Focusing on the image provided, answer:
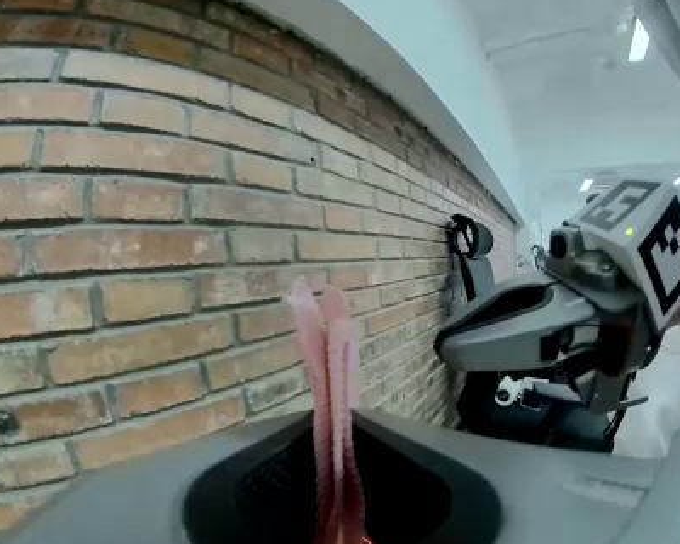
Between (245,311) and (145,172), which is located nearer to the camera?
(145,172)

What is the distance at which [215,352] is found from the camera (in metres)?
0.321

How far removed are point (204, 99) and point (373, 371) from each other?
0.638m

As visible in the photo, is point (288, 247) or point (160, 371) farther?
point (288, 247)

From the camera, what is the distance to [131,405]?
0.230 m

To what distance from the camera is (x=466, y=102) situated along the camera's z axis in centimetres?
83.6

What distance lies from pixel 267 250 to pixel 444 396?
1.018m

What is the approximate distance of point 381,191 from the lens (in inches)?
25.00

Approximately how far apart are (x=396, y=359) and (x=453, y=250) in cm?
56.5

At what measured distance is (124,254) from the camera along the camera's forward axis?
0.789ft

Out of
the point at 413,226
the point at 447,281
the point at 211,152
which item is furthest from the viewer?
the point at 447,281

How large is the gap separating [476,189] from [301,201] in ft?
4.440

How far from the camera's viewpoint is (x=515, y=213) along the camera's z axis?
2308 millimetres

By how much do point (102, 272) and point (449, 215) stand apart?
1099 millimetres

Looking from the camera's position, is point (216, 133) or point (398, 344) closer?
point (216, 133)

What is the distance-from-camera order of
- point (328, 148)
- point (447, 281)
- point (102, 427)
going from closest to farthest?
point (102, 427), point (328, 148), point (447, 281)

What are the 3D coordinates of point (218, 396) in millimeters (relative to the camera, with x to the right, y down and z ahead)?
(-172, 178, 317)

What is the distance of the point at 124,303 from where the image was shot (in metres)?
0.238

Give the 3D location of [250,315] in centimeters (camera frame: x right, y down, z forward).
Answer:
(-13.2, 6.4, 36.3)

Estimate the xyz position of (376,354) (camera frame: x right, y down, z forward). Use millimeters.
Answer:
(91, 202, 608)

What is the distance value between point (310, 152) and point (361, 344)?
0.415 meters

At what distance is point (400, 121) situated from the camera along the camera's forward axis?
2.392 ft

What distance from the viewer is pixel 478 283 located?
80.8cm
